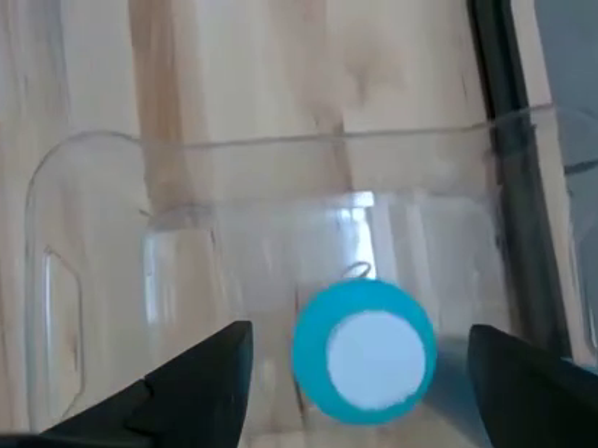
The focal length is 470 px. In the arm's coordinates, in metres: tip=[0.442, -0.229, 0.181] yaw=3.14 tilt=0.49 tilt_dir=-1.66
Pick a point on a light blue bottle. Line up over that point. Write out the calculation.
Light blue bottle: pixel (364, 351)
Going straight down, the gripper lands at: (348, 338)
Error right in the picture ≈ 0.004 m
Error up in the picture ≈ -0.004 m
Picture right, in the arm's axes = (cos(yaw), sin(yaw)) = (cos(3.14), sin(3.14)) = (-1.000, 0.002)
Picture up, in the arm's axes = (-sin(yaw), cos(yaw)) = (-0.002, -1.000)
Move = error right * picture right + error up * picture up = 0.004 * (-1.000, 0.002) + (-0.004) * (-0.002, -1.000) = (-0.004, 0.004) m
New position = tip + move = (0.442, -0.229) + (-0.004, 0.004) = (0.438, -0.225) m
Distance to move = sqrt((-0.004)^2 + 0.004^2) = 0.006 m
Lined up before the move (within 0.02 m)? 0.006 < 0.02, so yes
